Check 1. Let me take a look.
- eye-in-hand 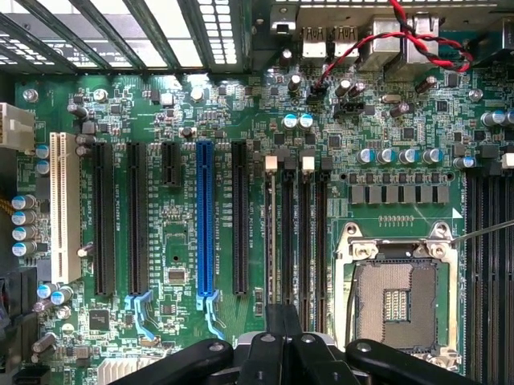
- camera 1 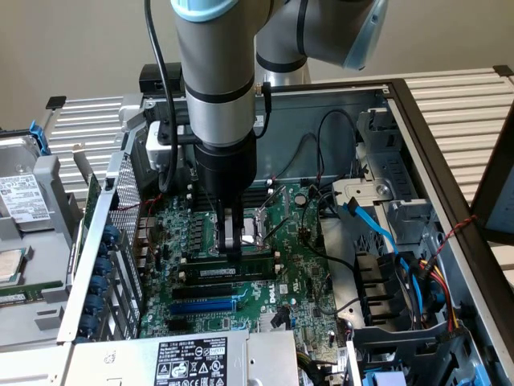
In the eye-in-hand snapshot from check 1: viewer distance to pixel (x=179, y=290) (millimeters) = 193
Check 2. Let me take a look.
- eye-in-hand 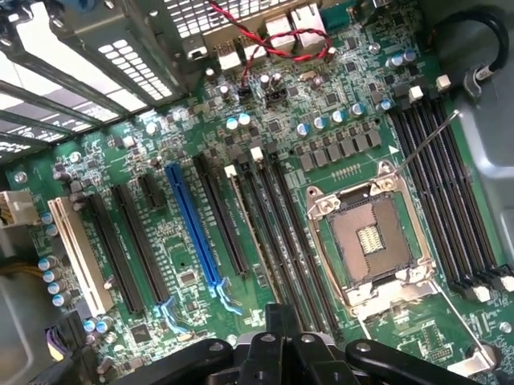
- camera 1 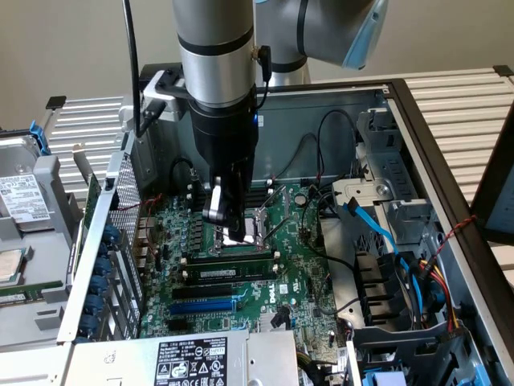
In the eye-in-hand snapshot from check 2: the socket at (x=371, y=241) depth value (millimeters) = 232
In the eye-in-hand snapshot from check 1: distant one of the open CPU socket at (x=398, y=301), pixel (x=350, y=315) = open CPU socket at (x=398, y=301)
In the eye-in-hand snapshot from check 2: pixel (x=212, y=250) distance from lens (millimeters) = 230
